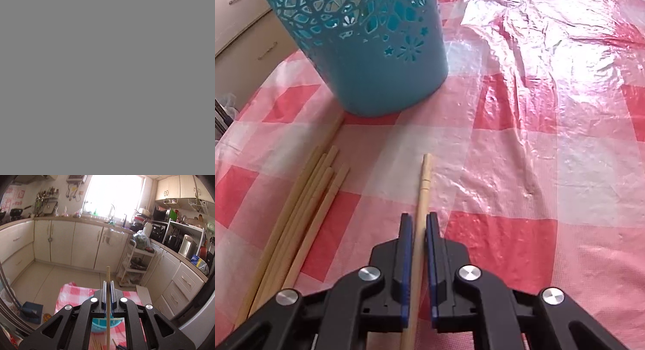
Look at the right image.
the spot at pixel (526, 38) → the checked tablecloth at (571, 145) length - 4.9 inches.
closer: the checked tablecloth at (571, 145) or the spot at pixel (479, 77) - The checked tablecloth at (571, 145).
range the spot at pixel (494, 193) to the spot at pixel (354, 70) - 4.4 inches.
the spot at pixel (254, 156) range from camera - 8.1 inches.
the spot at pixel (247, 182) vs the spot at pixel (445, 305) farther - The spot at pixel (247, 182).
depth at the spot at pixel (354, 70) - 6.0 inches.
the spot at pixel (494, 193) depth (from camera) - 5.2 inches.
